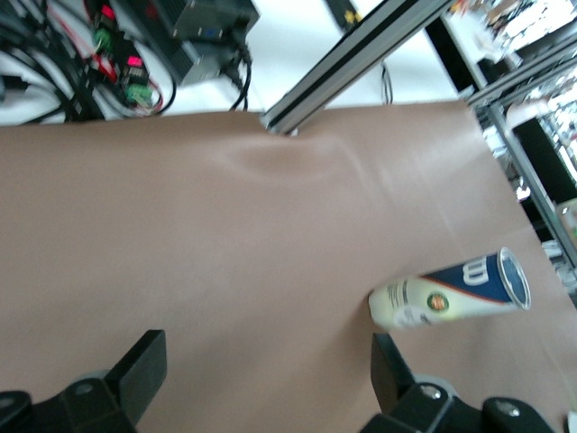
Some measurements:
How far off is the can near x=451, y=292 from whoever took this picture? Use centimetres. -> Somewhere near 45.7 cm.
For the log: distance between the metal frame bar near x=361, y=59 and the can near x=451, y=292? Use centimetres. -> I get 31.9 cm.
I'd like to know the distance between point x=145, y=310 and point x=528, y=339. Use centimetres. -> Straight line: 103.4 cm.
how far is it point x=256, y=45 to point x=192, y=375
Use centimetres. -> I'd say 55.0 cm.
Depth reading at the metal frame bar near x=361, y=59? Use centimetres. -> Estimated at 42.2 cm.
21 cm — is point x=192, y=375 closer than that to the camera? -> no
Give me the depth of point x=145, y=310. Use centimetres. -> About 34.1 cm.
